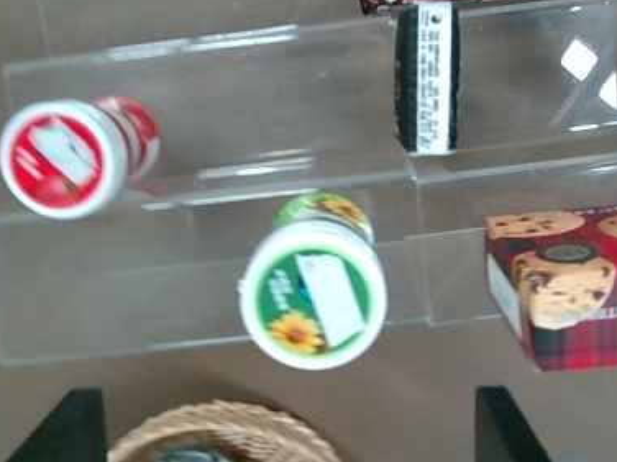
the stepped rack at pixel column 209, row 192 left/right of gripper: Left
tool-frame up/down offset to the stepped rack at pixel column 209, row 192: Up: 2.3 cm
